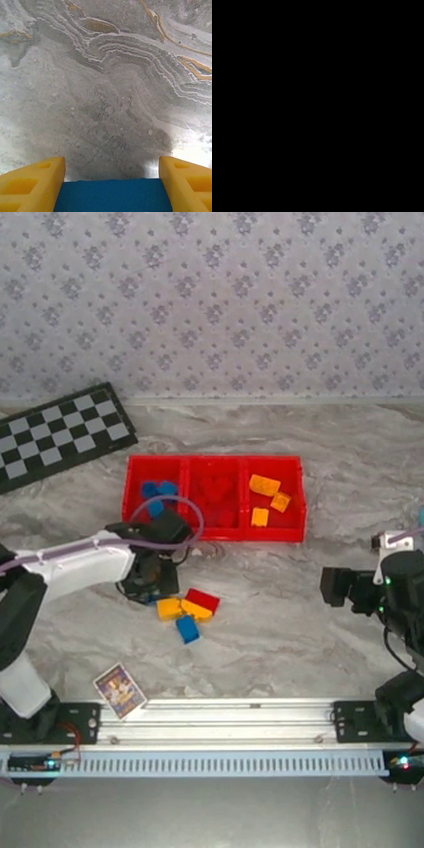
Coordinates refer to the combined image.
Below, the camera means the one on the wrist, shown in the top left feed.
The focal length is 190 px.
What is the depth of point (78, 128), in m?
0.10
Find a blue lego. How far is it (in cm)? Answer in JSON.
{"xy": [113, 194], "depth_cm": 7.7}
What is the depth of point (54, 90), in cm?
9.0
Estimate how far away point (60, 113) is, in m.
0.09
